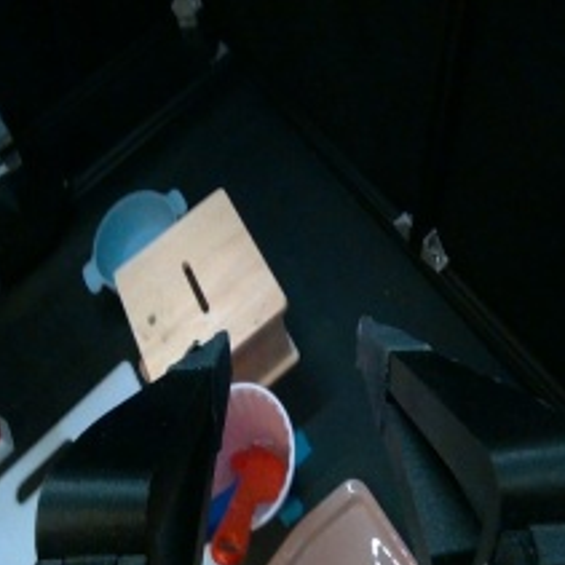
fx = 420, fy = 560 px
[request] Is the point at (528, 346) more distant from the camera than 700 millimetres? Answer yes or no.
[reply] No
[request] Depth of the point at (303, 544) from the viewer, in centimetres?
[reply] It's 42 centimetres away.
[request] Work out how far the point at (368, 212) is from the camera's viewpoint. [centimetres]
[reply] Around 57 centimetres.
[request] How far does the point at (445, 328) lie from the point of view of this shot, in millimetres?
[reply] The depth is 490 millimetres.
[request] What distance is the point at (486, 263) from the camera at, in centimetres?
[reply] Somewhere near 45 centimetres.
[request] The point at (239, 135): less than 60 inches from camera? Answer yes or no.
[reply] Yes
